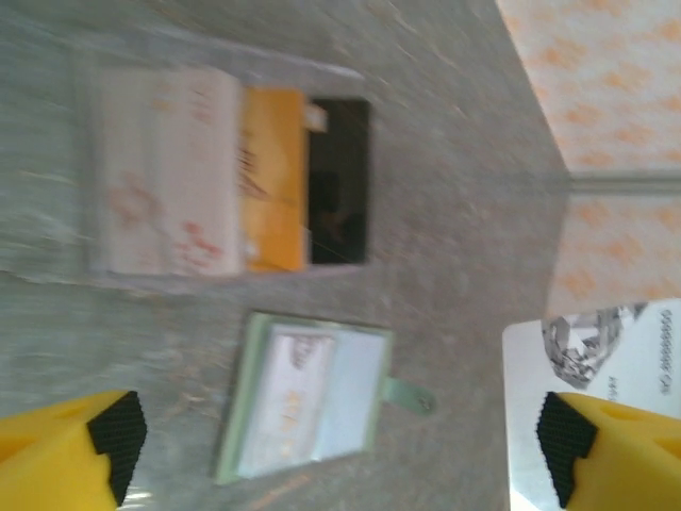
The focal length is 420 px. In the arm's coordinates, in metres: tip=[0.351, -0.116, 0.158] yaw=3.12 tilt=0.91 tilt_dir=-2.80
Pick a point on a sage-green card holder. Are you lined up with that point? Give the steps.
Sage-green card holder: pixel (313, 388)
Going straight down, the gripper lands at: (93, 301)
Gap right in the picture ≈ 0.128 m
Gap up in the picture ≈ -0.089 m
Picture right, in the arm's axes = (cos(yaw), sin(yaw)) = (cos(3.12), sin(3.12)) = (-1.000, 0.022)
Picture up, in the arm's axes = (-sin(yaw), cos(yaw)) = (-0.022, -1.000)
Move = gap right * picture right + gap up * picture up = 0.128 * (-1.000, 0.022) + (-0.089) * (-0.022, -1.000) = (-0.126, 0.092) m
New position = tip + move = (0.351, -0.116) + (-0.126, 0.092) = (0.225, -0.024) m
Length of the move = sqrt((-0.126)^2 + 0.092^2) = 0.156 m
Lined up (within 0.02 m)? 0.156 >= 0.02, so no
